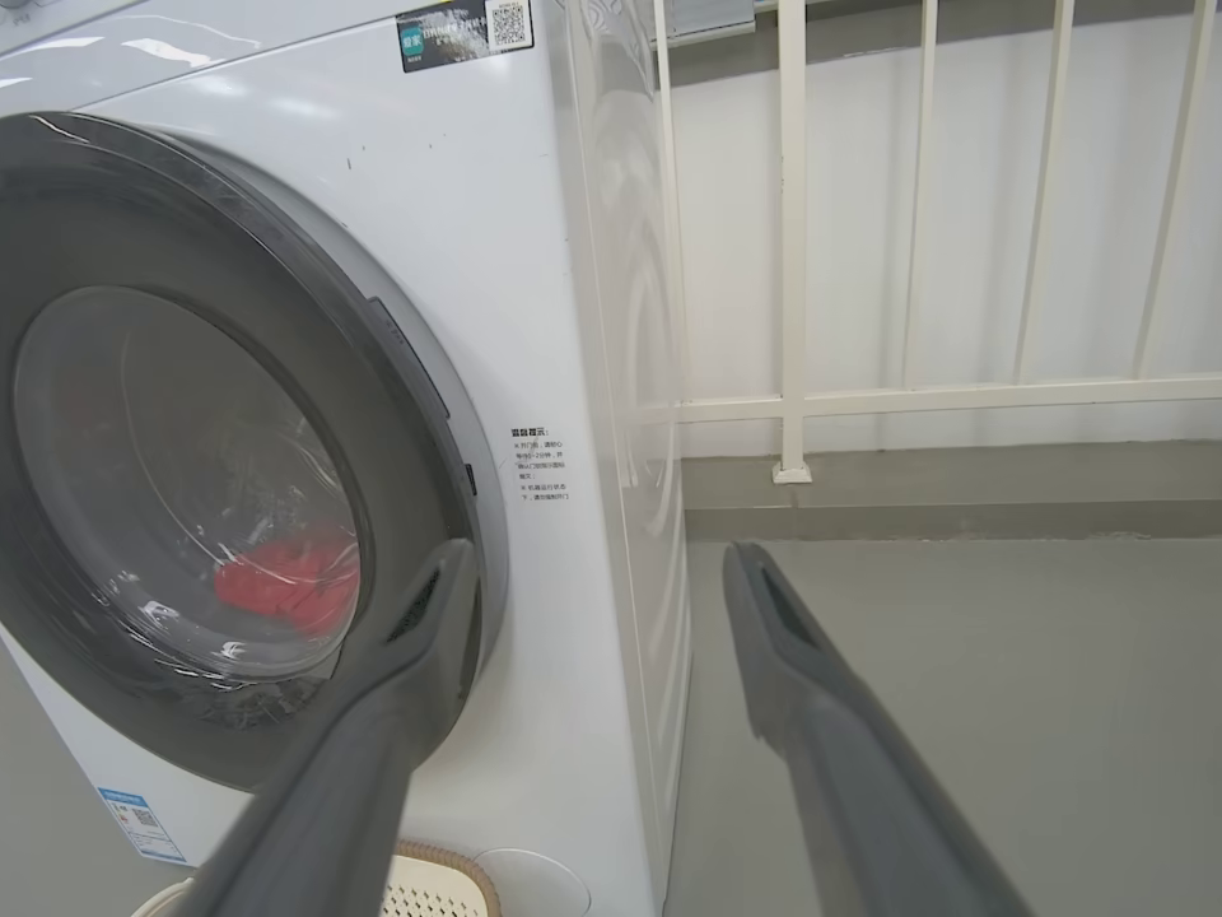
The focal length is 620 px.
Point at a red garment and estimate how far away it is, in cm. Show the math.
Position in the image: (289, 581)
Edge pixels: (274, 616), (306, 533)
Size in the image = sqrt((306 - 274)^2 + (616 - 533)^2) = 89 px
Actual size ≈ 7.8 cm
Distance = focal length * actual size / size in the image = 620 * 7.8 / 89 = 54.3 cm
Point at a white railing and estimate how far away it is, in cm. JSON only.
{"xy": [792, 405], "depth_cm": 125.6}
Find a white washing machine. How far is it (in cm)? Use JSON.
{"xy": [232, 243], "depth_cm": 30.2}
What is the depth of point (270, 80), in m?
0.313
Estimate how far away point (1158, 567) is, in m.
0.972
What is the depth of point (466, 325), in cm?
34.2
